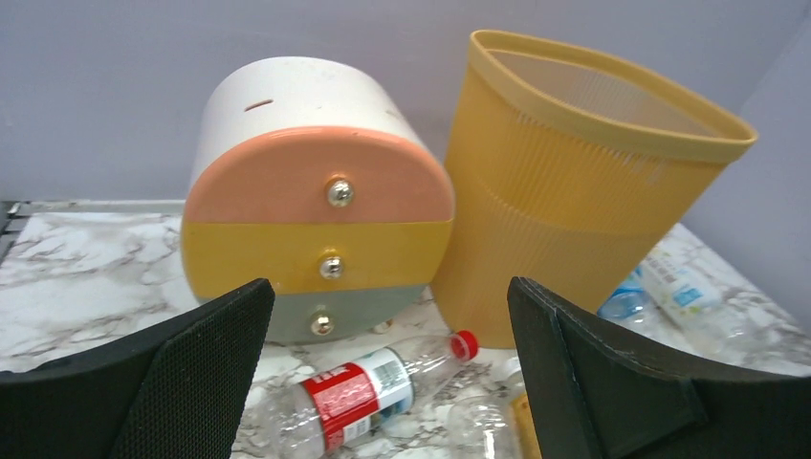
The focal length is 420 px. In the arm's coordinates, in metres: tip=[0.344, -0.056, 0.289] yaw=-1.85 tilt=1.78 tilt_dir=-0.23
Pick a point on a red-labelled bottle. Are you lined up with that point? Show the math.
Red-labelled bottle: at (368, 392)
Where the gripper would land if lowered vertically: below the image
Error right in the image ≈ 0.022 m
Error up in the image ≈ 0.092 m
Image right, in the arm's axes = (cos(yaw), sin(yaw)) = (cos(-1.85), sin(-1.85)) = (-0.276, -0.961)
Image up, in the arm's axes = (-sin(yaw), cos(yaw)) = (0.961, -0.276)
Move = error right · image right + error up · image up = 0.022 · (-0.276, -0.961) + 0.092 · (0.961, -0.276) = (0.082, -0.047) m
New position = tip + move = (0.344, -0.056) + (0.082, -0.047) = (0.426, -0.103) m
Length of the move = √(0.082² + (-0.047)²) = 0.095 m
Lined up (within 0.02 m)? 0.095 ≥ 0.02, so no
